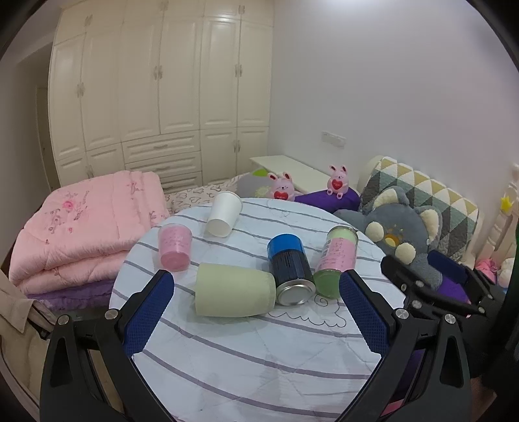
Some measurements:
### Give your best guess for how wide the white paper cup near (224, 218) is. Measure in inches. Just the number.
2.4

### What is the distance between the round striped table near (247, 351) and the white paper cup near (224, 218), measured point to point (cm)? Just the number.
25.6

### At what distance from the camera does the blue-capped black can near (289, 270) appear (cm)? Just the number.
27.2

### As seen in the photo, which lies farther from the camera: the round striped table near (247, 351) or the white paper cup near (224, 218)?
white paper cup

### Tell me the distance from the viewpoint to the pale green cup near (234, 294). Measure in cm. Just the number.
23.6

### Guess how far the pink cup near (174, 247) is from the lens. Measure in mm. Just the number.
312

